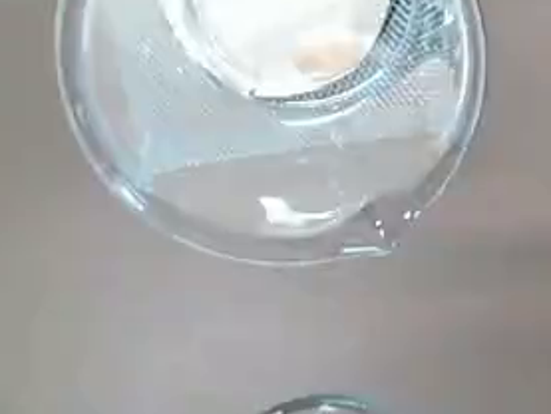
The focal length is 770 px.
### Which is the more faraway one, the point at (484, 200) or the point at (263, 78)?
The point at (484, 200).

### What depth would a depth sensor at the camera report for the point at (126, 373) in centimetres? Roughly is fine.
Approximately 52cm.

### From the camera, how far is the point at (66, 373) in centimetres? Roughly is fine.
Approximately 52cm.

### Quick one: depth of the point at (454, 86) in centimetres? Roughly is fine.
Approximately 29cm.

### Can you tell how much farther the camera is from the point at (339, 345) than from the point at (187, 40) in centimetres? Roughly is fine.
Approximately 21cm.

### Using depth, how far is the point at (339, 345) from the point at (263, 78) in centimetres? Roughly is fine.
Approximately 25cm.

